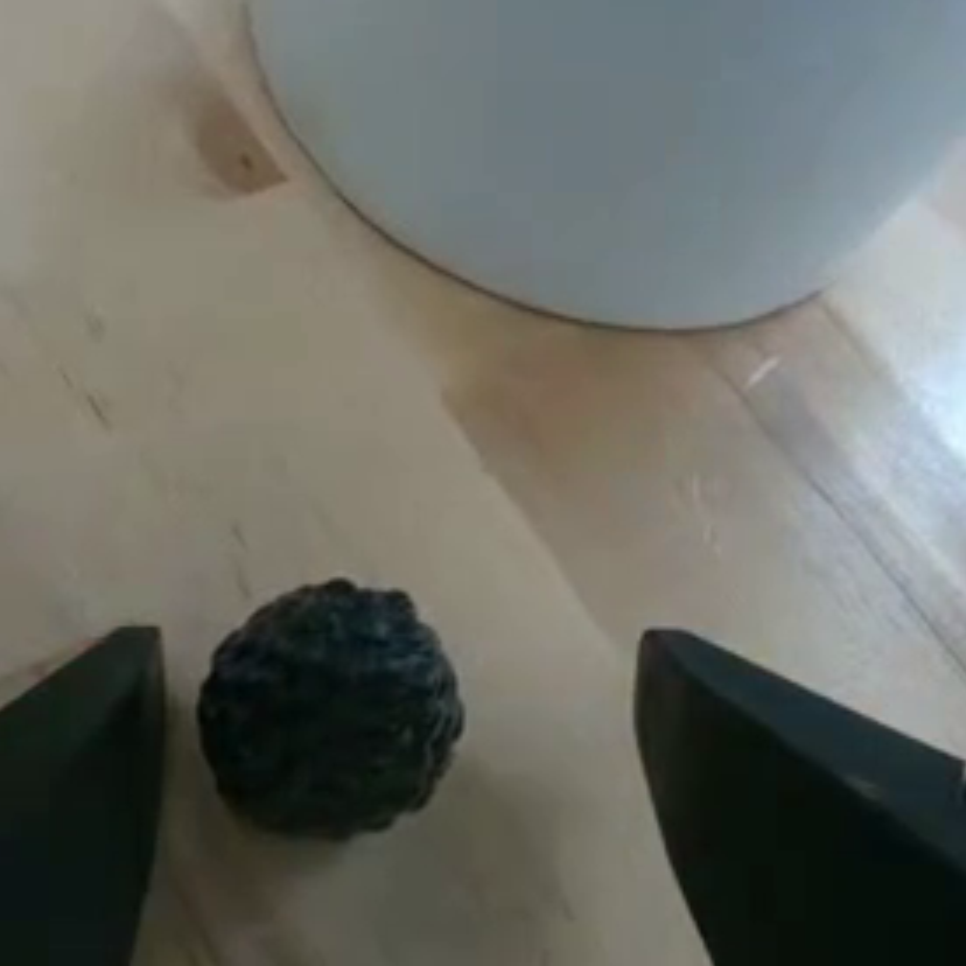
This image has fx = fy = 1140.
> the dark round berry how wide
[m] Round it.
around 0.02 metres
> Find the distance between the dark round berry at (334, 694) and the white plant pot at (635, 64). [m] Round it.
around 0.07 metres
